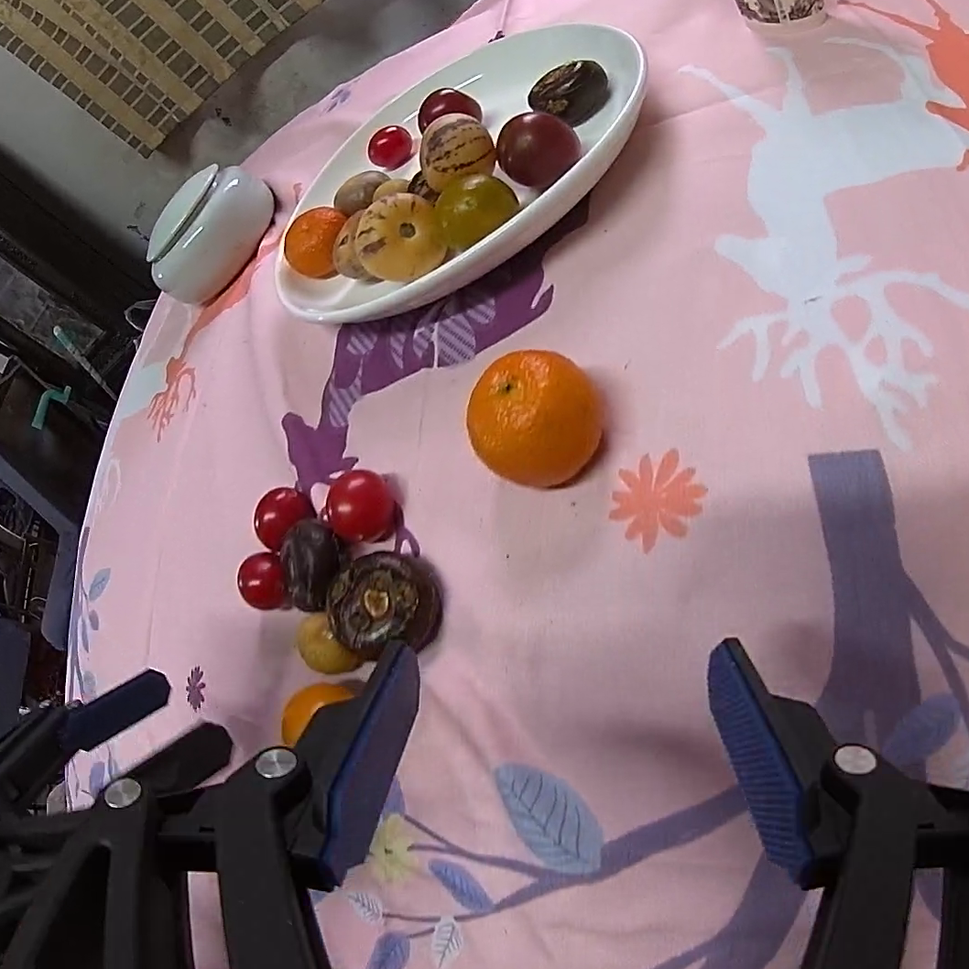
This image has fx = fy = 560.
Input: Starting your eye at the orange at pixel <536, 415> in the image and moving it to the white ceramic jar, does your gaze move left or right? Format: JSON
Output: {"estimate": "left"}
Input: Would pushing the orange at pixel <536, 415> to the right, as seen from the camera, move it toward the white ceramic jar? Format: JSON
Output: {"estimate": "no"}
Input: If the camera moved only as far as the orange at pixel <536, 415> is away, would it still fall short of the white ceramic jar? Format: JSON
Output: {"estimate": "yes"}
